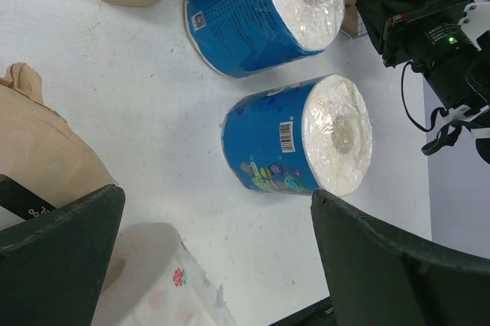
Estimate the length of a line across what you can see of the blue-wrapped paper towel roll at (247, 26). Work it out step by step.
True size ≈ 14.0 cm
Opposite edges: (186, 26), (339, 26)
Size in pixels = 339 − 186 = 153 px
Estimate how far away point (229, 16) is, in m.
0.267
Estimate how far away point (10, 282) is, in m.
0.073
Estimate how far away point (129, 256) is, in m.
0.203
